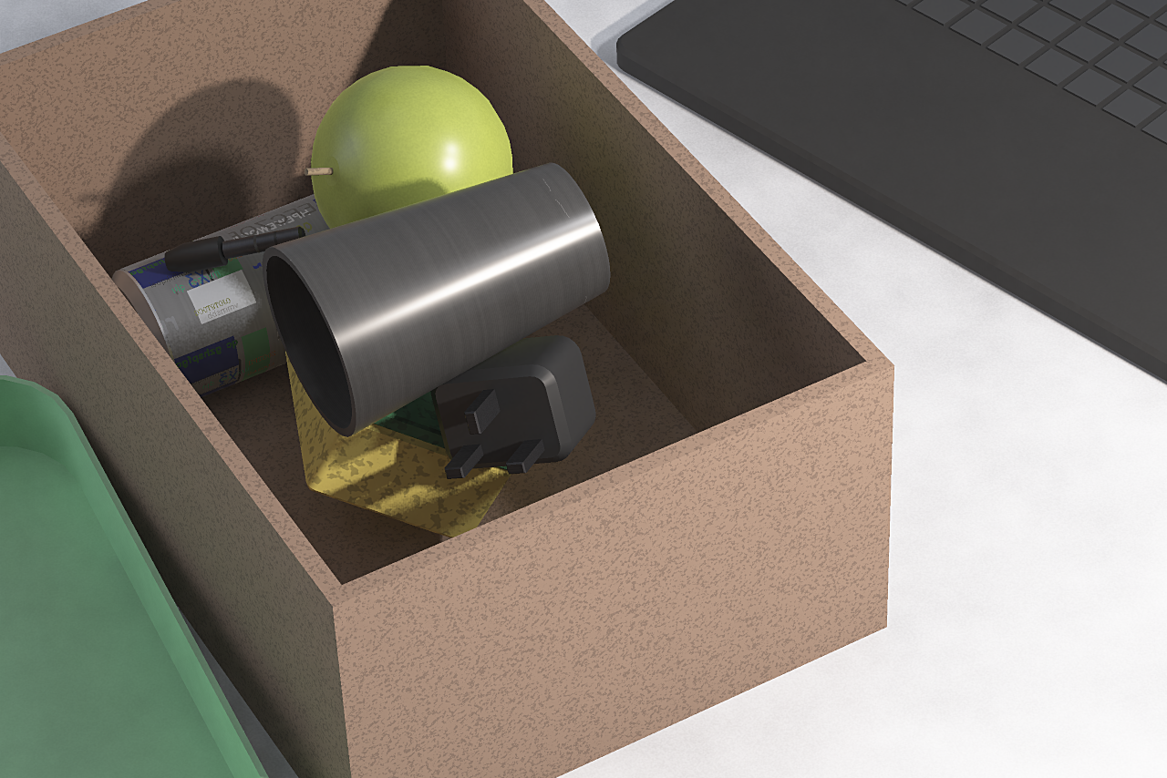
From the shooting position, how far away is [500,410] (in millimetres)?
1278

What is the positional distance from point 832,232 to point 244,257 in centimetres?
22.9

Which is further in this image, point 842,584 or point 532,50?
point 532,50

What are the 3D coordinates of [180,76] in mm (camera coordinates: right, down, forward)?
(-145, -113, 1408)

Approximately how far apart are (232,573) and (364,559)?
0.097m

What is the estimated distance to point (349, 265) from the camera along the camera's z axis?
4.060 feet

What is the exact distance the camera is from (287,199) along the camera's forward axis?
4.829ft

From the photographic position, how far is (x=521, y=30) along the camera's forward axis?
1393 millimetres

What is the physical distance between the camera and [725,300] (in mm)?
1320

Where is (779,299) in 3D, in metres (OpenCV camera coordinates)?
(0.064, -0.029, 1.280)

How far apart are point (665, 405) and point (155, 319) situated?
0.602ft

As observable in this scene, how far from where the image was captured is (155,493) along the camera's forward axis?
1.305m

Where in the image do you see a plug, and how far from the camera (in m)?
(516, 407), 1.276 m

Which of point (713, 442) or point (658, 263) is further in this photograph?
point (658, 263)

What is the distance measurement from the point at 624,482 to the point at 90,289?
201mm

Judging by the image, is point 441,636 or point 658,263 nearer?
point 441,636

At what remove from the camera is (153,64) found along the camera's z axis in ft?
4.588

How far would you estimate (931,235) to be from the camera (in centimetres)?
145.3
